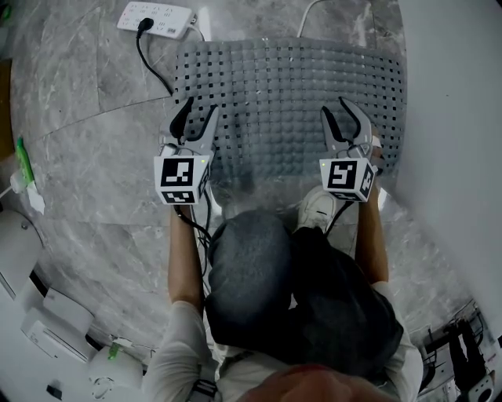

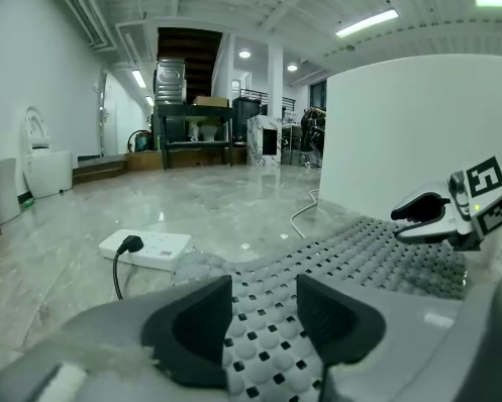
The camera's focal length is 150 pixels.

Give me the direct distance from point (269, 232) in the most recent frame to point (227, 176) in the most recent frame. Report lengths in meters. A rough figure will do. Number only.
0.9

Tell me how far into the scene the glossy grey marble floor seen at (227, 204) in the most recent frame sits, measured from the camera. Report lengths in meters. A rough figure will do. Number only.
0.6

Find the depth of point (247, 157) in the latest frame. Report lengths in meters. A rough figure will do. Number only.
2.6

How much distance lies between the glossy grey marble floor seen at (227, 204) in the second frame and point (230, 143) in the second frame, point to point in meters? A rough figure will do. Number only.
1.7

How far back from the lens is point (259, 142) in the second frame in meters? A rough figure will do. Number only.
2.1

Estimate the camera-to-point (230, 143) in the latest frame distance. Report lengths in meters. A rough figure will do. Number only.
2.0

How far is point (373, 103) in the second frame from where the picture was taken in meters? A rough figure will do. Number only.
0.4

